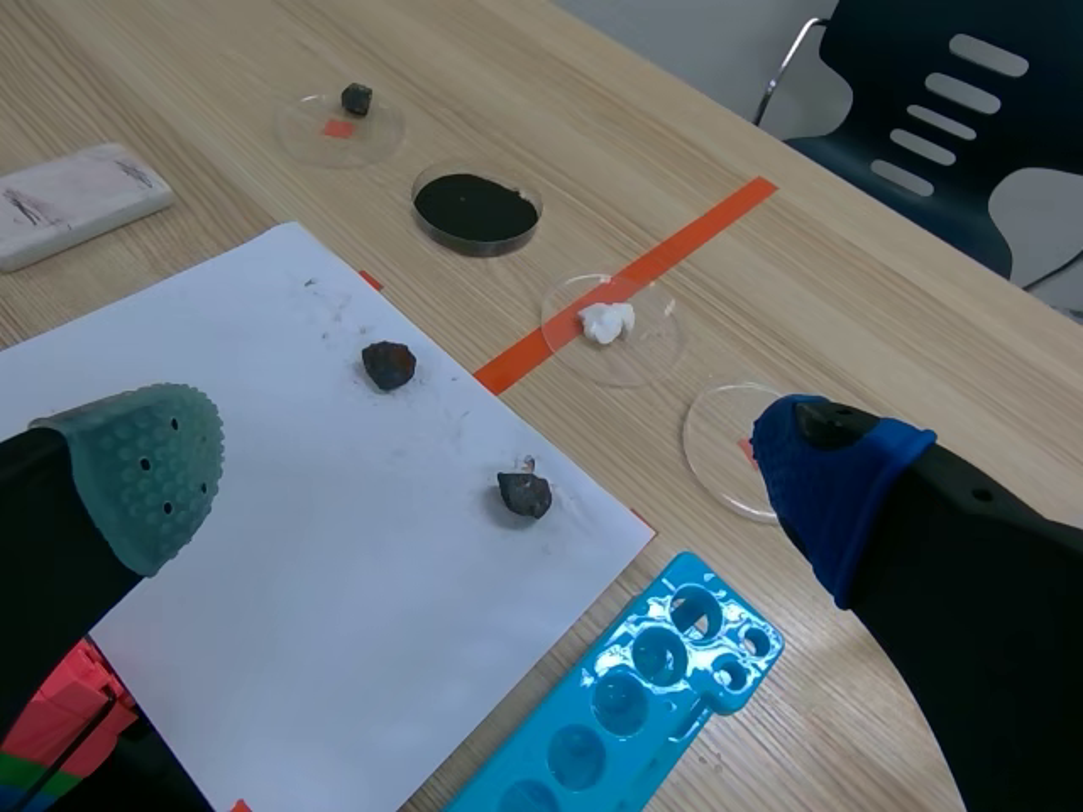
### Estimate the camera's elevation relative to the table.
302 mm

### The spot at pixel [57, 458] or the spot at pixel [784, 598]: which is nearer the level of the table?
The spot at pixel [784, 598]

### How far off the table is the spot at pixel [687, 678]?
72 mm

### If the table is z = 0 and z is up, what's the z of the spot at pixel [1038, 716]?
239 mm

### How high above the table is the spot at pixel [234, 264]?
0 mm

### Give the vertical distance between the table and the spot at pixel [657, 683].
71 mm

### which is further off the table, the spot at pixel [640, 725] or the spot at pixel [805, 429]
The spot at pixel [805, 429]

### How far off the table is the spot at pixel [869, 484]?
233 mm

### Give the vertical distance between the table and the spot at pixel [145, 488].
212 mm

